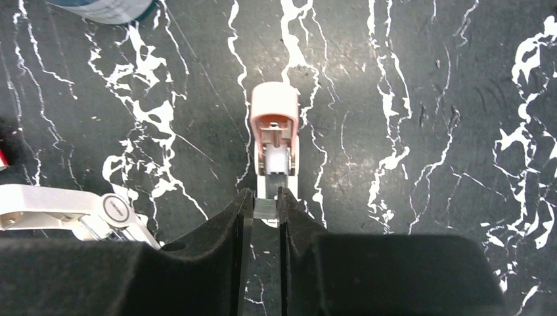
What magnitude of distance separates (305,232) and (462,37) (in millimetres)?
176

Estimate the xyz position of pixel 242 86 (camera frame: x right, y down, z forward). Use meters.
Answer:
(-0.025, -0.049, 0.190)

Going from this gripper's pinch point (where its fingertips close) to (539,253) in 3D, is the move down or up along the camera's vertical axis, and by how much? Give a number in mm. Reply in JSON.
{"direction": "down", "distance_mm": 52}

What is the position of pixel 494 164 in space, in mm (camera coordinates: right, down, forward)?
(151, 3, 198)

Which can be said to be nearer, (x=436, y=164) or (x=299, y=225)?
(x=299, y=225)

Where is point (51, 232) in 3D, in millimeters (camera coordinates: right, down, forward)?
(-174, 54, 215)

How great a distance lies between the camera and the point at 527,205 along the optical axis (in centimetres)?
20.4

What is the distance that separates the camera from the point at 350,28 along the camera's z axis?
0.18m

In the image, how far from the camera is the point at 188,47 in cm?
18.5

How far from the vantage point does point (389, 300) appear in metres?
0.03

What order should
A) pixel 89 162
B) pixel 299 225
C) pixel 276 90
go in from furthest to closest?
pixel 89 162, pixel 276 90, pixel 299 225

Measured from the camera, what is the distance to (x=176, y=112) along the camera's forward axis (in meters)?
0.20

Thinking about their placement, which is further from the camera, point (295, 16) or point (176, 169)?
point (176, 169)

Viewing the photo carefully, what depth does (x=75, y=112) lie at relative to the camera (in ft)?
0.64

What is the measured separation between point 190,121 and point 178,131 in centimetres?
1.1

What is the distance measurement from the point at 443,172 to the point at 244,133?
142mm

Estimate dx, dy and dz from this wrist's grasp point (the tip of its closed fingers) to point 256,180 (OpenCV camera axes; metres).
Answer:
(-0.008, -0.004, 0.054)

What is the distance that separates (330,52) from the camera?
184 mm

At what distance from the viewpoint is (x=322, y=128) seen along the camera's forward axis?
19.5 cm

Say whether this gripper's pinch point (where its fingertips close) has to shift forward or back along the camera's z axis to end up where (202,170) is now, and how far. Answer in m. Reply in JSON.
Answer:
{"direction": "forward", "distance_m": 0.054}

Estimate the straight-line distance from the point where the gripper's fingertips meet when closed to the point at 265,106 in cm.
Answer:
4.8

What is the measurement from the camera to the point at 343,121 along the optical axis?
193mm

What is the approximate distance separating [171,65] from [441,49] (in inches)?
6.96

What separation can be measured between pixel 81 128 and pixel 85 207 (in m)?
0.06

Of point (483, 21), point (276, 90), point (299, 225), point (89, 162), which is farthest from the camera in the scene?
point (89, 162)

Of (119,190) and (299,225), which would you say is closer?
(299,225)
